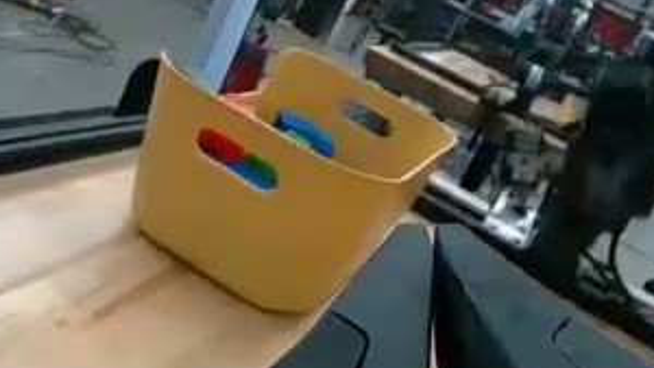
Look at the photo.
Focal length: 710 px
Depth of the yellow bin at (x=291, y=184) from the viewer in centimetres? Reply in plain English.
42.9cm, roughly.
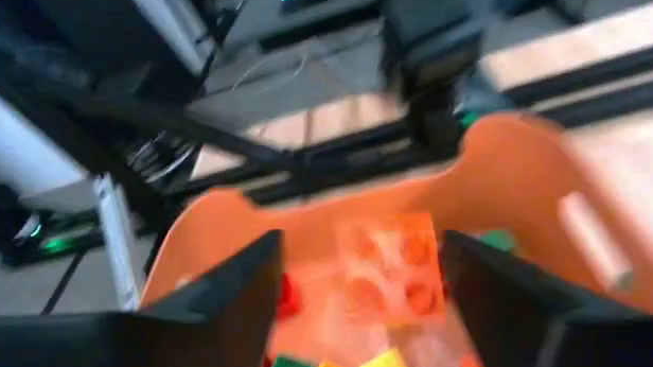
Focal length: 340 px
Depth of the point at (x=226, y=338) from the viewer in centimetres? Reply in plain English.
6.2cm, roughly.
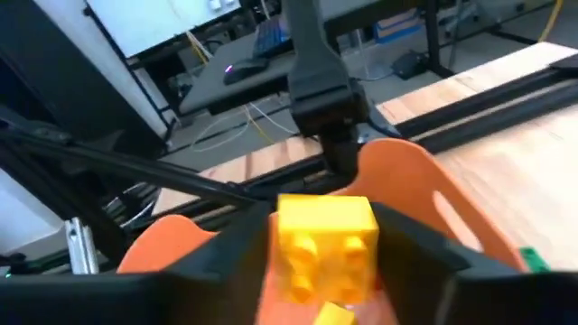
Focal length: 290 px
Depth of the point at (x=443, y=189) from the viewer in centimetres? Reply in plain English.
21.3cm, roughly.
